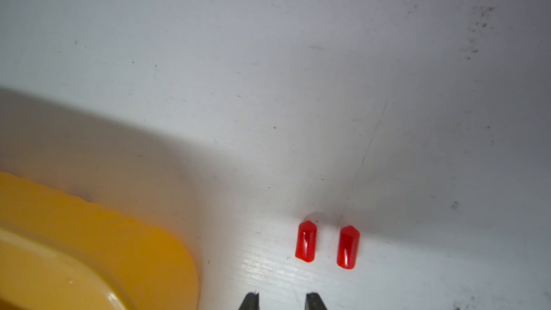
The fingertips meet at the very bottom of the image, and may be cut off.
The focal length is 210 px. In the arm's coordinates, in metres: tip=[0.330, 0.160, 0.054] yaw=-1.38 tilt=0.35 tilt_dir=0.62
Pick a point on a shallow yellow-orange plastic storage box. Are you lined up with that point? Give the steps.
Shallow yellow-orange plastic storage box: at (46, 298)
Where the gripper would land: (289, 255)
Error right in the image ≈ -0.207 m
Error up in the image ≈ -0.054 m
Image right, in the arm's axes = (cos(yaw), sin(yaw)) = (cos(-1.38), sin(-1.38)) = (0.190, -0.982)
Image up, in the arm's axes = (-sin(yaw), cos(yaw)) = (0.982, 0.190)
Move = error right × image right + error up × image up = -0.207 × (0.190, -0.982) + (-0.054) × (0.982, 0.190) = (-0.092, 0.193) m
Goal = tip + move = (0.330, 0.160) + (-0.092, 0.193) = (0.238, 0.353) m
Distance to move = √((-0.092)² + 0.193²) = 0.214 m
Lined up (within 0.02 m)? 0.214 ≥ 0.02, so no
